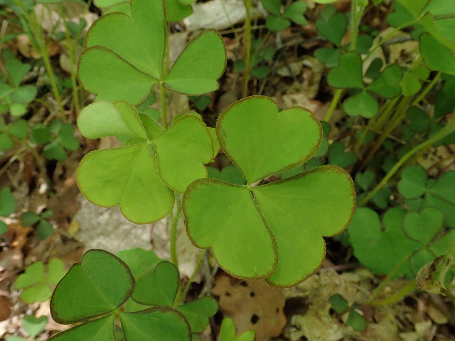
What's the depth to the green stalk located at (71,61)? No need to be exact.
The distance from the camera to the green stalk located at (71,61) is 237 millimeters.
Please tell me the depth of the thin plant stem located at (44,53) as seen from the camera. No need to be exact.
The image puts the thin plant stem located at (44,53) at a depth of 231 millimeters.
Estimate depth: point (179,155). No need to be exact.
The estimated depth of point (179,155) from the camera is 135 millimeters.
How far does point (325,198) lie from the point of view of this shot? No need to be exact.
Along the camera's viewing axis, point (325,198) is 134 millimeters out.
